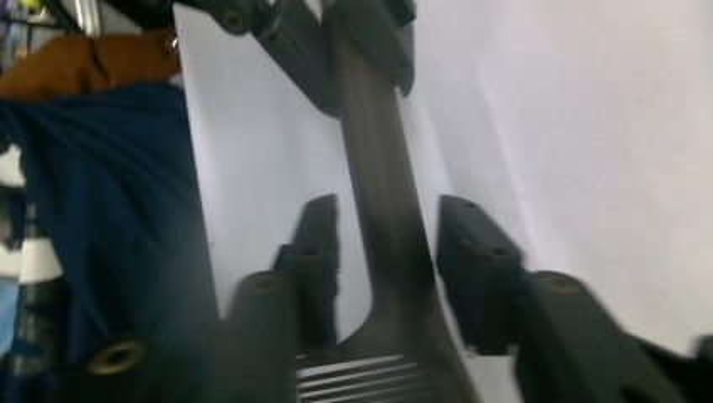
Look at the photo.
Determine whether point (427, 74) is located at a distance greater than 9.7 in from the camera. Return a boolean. False
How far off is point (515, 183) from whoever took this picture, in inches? 5.4 in.
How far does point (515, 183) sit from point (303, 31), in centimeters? 9.4 cm.
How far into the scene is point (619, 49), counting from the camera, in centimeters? 12.7 cm.
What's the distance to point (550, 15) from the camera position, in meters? 0.134 m.
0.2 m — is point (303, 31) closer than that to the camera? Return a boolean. True
